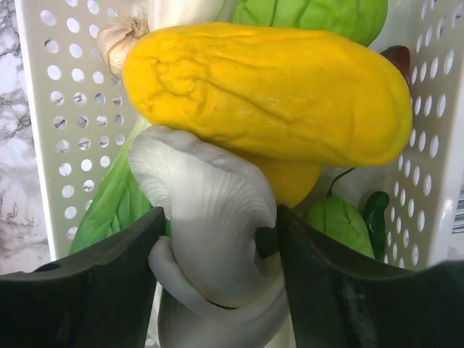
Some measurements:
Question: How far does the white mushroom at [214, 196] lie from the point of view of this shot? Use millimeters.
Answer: 99 millimeters.

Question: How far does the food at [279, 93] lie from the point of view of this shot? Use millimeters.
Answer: 91 millimeters.

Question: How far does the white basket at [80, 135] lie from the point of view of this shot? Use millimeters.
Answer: 187 millimeters.

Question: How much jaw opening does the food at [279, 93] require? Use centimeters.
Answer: 4.4 centimeters.

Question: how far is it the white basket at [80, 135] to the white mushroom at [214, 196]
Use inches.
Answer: 5.3 inches.

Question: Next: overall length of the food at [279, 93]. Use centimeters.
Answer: 10.5 centimeters.

